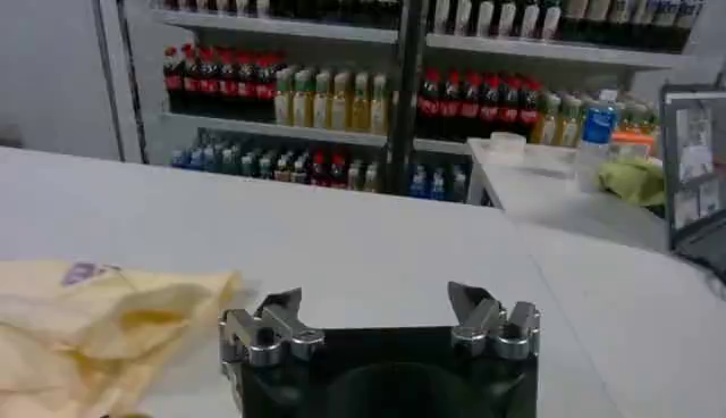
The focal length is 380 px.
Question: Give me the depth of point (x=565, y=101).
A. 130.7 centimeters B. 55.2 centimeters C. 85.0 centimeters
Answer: A

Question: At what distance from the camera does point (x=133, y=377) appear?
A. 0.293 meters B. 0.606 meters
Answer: A

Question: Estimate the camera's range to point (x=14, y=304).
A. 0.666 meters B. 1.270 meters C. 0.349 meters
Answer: C

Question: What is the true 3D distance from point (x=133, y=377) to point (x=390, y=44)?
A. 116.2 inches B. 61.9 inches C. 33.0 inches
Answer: B

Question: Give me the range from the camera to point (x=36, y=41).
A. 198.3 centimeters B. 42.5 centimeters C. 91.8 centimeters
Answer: A

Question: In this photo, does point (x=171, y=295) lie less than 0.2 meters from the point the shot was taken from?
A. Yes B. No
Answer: B

